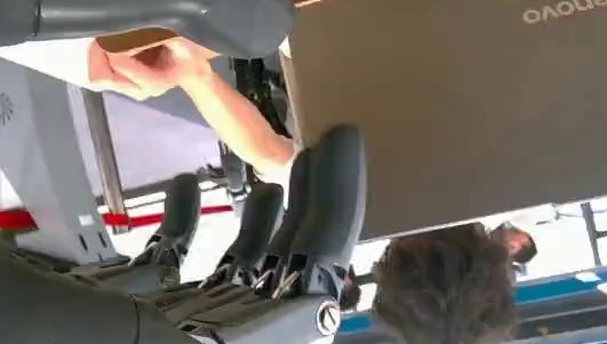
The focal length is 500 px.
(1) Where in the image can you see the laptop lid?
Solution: <516, 69>
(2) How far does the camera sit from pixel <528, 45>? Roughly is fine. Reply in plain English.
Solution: The estimated depth of pixel <528, 45> from the camera is 307 mm.
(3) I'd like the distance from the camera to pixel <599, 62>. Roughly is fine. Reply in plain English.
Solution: The distance from the camera to pixel <599, 62> is 296 mm.
